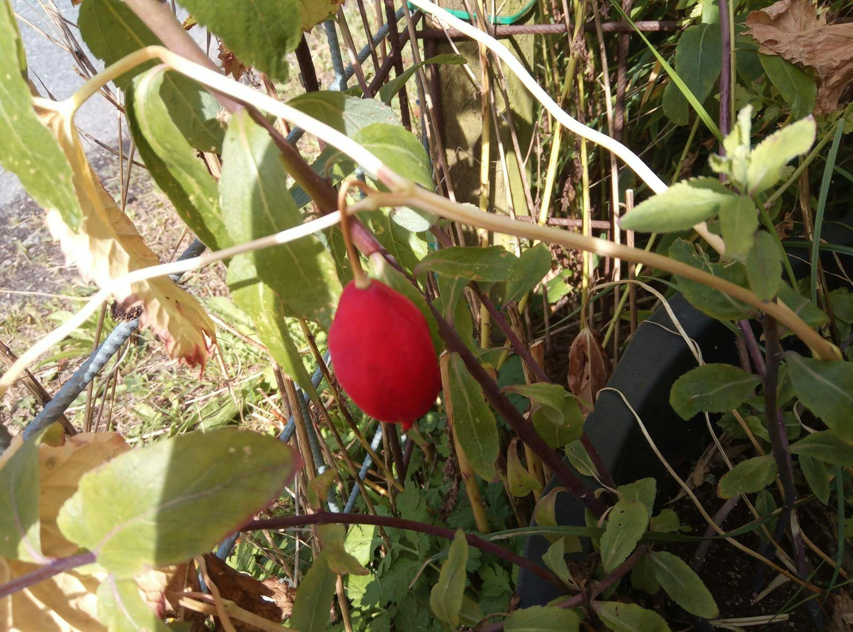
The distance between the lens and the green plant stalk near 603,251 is 241 millimeters.
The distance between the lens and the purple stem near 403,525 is 337 millimeters.
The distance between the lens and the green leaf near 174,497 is 236 millimeters.
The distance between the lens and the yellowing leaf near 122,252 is 278 millimeters.
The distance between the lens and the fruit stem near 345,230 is 232 millimeters.
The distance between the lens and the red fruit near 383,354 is 238 millimeters.
